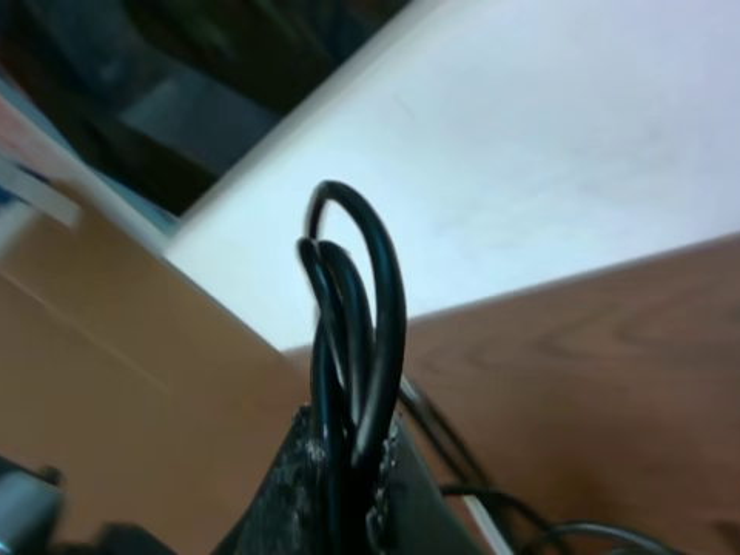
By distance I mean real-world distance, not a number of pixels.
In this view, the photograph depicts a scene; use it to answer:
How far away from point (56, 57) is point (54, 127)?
0.491 ft

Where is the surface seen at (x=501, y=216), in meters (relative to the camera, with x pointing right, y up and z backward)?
(0.162, 0.075, -0.631)

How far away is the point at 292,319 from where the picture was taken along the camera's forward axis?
3.457ft

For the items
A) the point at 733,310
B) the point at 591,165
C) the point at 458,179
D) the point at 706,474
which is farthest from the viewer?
the point at 458,179

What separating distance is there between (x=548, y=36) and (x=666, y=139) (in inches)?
5.94

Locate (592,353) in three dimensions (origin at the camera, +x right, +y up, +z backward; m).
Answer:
(0.237, -0.082, -0.552)

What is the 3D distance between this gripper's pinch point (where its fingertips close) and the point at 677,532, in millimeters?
405

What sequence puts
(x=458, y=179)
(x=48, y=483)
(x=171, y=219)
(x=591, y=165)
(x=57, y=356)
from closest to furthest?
(x=48, y=483) → (x=591, y=165) → (x=458, y=179) → (x=57, y=356) → (x=171, y=219)

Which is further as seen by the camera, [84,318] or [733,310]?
[84,318]

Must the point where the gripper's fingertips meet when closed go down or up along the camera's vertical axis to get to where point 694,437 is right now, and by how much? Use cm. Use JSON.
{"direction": "down", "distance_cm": 9.6}

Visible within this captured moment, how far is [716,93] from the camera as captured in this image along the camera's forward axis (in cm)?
44.6

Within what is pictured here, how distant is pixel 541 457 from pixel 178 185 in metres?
0.80

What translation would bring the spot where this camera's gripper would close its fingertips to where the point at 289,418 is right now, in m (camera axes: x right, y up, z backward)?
(-0.147, -0.232, -0.842)

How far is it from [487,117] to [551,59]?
8.6 centimetres

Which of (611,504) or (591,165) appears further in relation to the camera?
(591,165)

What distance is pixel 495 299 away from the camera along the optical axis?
737 mm

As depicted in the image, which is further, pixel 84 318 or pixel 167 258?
pixel 167 258

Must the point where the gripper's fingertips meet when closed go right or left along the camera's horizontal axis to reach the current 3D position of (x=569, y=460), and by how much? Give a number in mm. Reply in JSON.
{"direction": "right", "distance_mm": 194}

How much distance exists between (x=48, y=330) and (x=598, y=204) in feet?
3.05

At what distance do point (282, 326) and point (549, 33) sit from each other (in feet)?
2.60

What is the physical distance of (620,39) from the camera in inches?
17.40

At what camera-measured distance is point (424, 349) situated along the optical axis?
0.78 meters

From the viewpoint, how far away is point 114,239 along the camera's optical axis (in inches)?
39.86

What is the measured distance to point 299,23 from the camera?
4.965 ft

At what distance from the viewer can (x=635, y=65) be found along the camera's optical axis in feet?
1.49

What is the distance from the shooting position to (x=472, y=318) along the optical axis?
747 millimetres

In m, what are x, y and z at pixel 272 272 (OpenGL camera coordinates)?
(-0.187, 0.010, -0.942)
